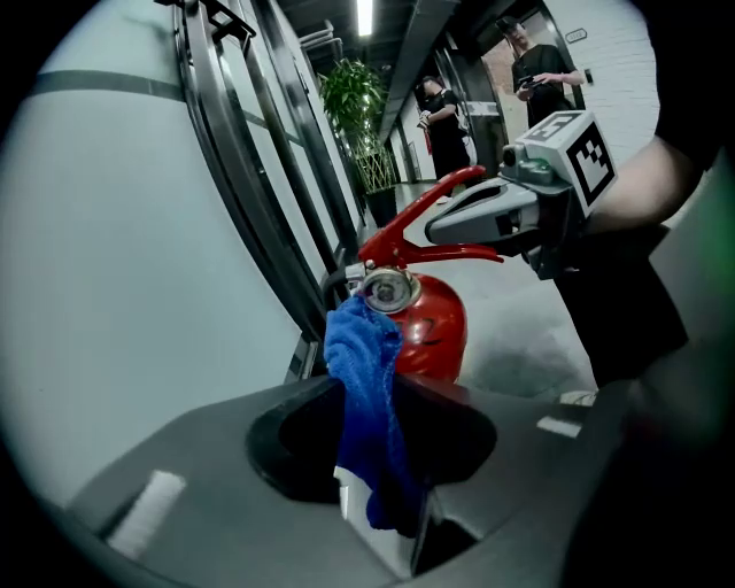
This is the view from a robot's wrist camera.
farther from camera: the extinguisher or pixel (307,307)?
pixel (307,307)
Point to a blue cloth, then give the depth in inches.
(371,395), 3 in
